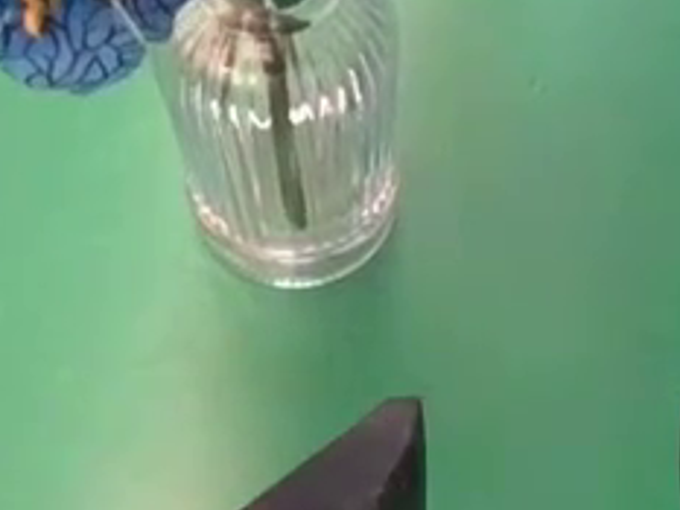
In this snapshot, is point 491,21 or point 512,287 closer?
point 512,287

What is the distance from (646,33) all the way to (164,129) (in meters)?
0.178

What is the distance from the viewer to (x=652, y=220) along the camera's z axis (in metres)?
0.308

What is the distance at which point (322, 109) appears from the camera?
0.240 m

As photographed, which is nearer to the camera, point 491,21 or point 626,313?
point 626,313

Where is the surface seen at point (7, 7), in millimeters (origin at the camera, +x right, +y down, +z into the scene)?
(-28, -21, 86)

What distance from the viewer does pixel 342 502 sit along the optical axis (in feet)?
0.254

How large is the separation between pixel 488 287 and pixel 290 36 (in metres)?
0.114

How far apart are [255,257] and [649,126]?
0.146m

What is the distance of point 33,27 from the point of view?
0.089 meters

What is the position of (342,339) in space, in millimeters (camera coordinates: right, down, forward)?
(2, 26, 293)

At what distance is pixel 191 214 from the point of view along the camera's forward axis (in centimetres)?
31.5

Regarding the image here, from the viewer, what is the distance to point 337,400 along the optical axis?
28.4 cm

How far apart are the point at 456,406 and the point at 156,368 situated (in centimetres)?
9.0

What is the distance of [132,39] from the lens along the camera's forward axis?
9.9 cm

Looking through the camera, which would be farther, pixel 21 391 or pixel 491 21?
pixel 491 21

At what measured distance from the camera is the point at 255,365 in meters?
0.290

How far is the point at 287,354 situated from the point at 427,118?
3.86 inches

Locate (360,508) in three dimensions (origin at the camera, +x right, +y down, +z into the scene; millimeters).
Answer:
(2, 20, 76)

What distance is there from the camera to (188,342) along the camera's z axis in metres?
0.295
